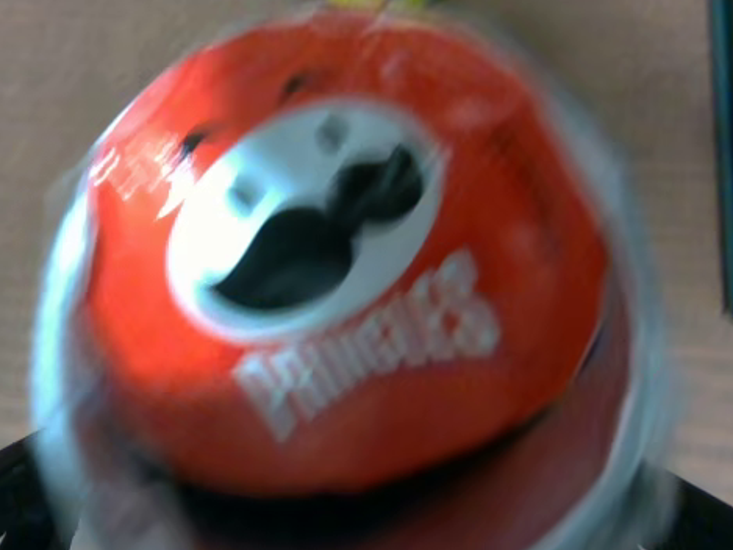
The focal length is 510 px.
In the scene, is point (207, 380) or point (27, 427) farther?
point (27, 427)

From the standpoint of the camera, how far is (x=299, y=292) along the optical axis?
0.202 feet

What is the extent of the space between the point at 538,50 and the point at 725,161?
0.215ft

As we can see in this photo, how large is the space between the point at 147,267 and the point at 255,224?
14 millimetres

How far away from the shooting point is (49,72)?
157 millimetres

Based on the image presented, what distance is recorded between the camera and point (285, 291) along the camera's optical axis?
61 millimetres

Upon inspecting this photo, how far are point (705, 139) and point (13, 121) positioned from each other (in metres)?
0.22

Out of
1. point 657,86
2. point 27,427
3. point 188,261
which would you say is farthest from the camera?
point 657,86

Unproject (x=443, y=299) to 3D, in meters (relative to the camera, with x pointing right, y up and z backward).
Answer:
(0.009, -0.003, -0.061)

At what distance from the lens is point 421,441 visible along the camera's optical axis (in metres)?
0.06

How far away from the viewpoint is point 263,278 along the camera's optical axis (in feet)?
0.20

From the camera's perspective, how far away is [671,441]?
0.16 m

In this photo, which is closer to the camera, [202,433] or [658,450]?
[202,433]

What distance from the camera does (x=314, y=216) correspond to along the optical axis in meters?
0.06

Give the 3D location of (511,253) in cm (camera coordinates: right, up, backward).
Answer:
(1.7, 0.2, -6.1)

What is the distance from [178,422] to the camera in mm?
60

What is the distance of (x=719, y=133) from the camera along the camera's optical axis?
16.5 cm

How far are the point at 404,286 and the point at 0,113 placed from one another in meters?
0.17

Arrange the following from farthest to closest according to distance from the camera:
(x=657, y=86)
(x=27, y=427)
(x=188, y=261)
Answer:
(x=657, y=86) > (x=27, y=427) > (x=188, y=261)

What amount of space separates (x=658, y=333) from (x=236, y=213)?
0.14 m

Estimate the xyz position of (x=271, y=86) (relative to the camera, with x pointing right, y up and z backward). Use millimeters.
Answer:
(-11, 22, -57)

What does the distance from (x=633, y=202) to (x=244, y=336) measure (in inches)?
5.65
